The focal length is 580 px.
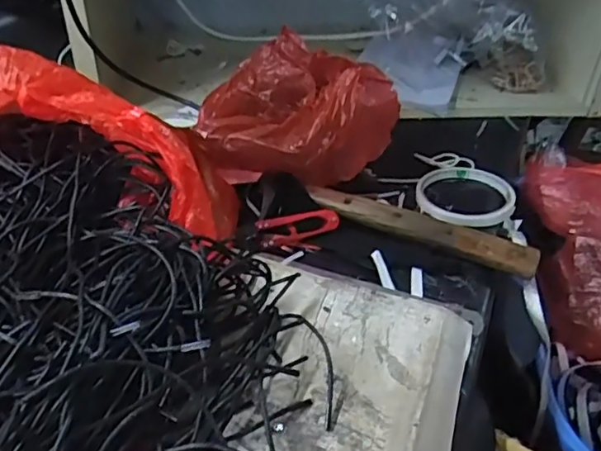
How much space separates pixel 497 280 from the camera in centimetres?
44.8

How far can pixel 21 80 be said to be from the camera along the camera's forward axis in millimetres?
366

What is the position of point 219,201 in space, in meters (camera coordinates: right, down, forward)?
(-0.063, -0.018, 0.453)

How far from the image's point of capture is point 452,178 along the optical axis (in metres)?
0.559

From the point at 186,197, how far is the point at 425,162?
11.20 inches

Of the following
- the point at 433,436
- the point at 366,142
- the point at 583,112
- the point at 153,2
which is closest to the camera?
the point at 433,436

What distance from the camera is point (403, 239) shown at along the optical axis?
467 mm

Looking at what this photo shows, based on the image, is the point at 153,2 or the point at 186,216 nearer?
the point at 186,216

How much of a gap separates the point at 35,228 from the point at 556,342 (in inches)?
20.30

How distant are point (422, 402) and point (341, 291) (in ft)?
0.320

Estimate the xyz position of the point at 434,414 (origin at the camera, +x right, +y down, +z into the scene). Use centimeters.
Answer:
(7.6, 10.7, 33.0)

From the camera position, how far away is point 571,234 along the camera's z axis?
619 mm

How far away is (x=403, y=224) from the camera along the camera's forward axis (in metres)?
0.469

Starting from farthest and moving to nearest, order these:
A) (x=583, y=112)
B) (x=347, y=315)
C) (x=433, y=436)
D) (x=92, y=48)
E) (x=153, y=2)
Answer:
(x=153, y=2)
(x=583, y=112)
(x=92, y=48)
(x=347, y=315)
(x=433, y=436)

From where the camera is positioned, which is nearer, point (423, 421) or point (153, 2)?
point (423, 421)

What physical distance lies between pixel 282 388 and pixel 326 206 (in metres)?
0.193

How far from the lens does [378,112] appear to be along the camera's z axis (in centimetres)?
48.0

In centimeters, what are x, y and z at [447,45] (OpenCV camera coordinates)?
(16.9, -20.6, 66.7)

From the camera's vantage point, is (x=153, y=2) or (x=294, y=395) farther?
(x=153, y=2)

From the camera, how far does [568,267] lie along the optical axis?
24.13 inches

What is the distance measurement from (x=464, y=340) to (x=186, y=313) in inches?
7.05

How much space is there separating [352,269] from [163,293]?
0.577 ft

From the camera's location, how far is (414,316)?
1.243 ft
